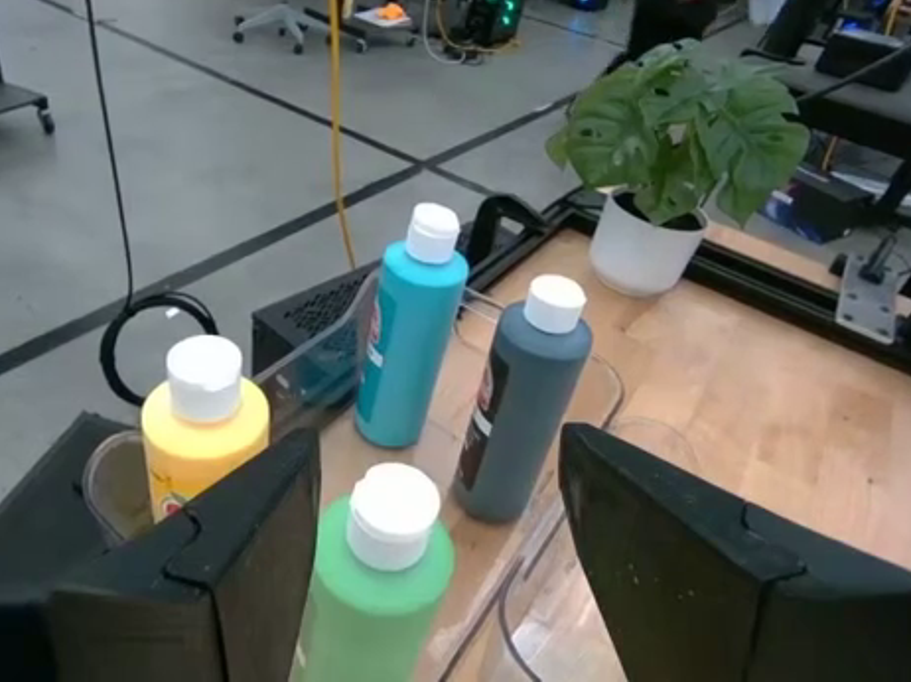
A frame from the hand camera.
1. When shrinking the frame from the left edge only, which survives the crop longest, the yellow bottle at [206, 409] or the green bottle at [385, 546]?
the green bottle
2. Looking through the wrist camera, on which side of the gripper would you not find the yellow bottle at [206, 409]: right or left?
right
3. In pixel coordinates where y counts downward from the top row, which of the green bottle at [385, 546] or the yellow bottle at [206, 409] has the larger y value?
the green bottle
